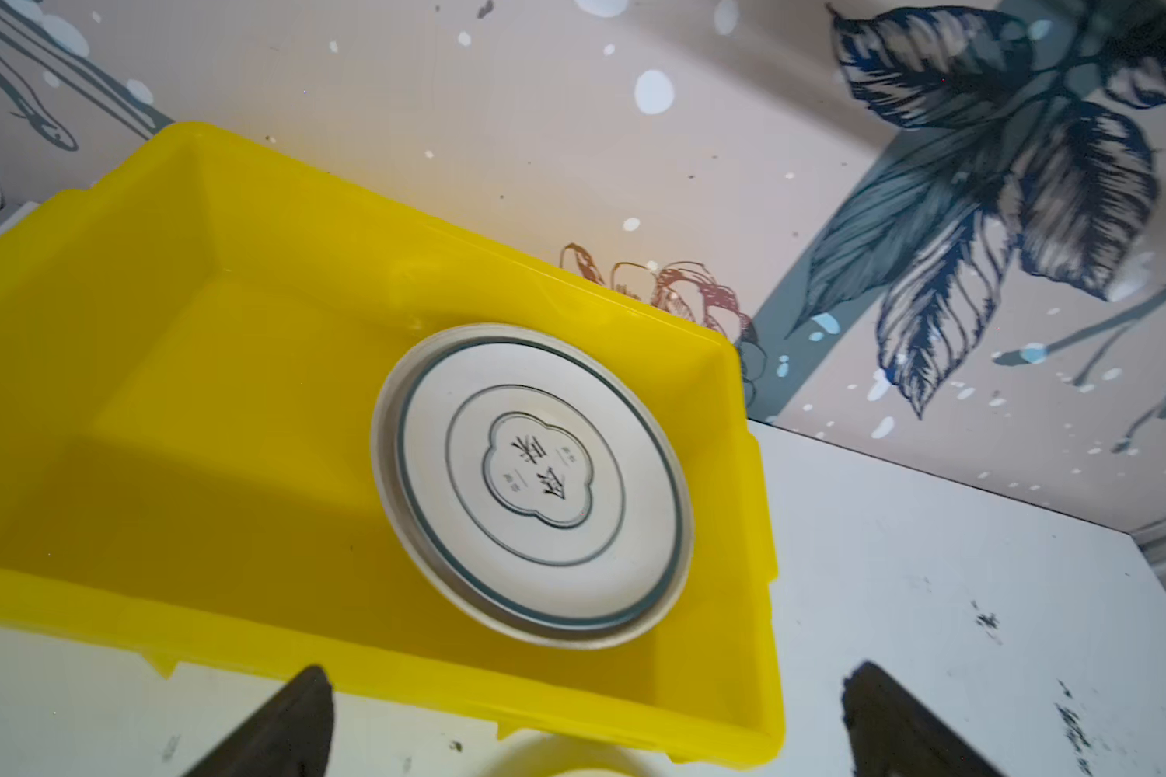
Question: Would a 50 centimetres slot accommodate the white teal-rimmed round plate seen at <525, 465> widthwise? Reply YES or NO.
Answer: YES

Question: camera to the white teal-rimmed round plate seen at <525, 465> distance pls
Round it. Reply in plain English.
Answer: The camera is separated from the white teal-rimmed round plate seen at <525, 465> by 31 centimetres.

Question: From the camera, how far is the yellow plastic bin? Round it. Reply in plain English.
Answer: The yellow plastic bin has a depth from the camera of 27 centimetres.

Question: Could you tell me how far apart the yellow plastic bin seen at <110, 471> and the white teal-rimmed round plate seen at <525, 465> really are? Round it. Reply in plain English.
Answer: In the real scene, the yellow plastic bin seen at <110, 471> and the white teal-rimmed round plate seen at <525, 465> are separated by 21 centimetres, point to point.

